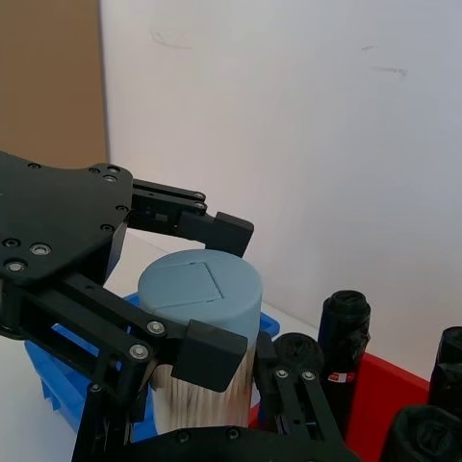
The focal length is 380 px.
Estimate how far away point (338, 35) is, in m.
0.433
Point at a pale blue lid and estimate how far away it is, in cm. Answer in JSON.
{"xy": [213, 288], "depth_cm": 13.8}
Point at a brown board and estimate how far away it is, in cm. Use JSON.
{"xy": [3, 74], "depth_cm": 66.8}
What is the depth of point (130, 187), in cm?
16.2
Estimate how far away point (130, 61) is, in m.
0.724
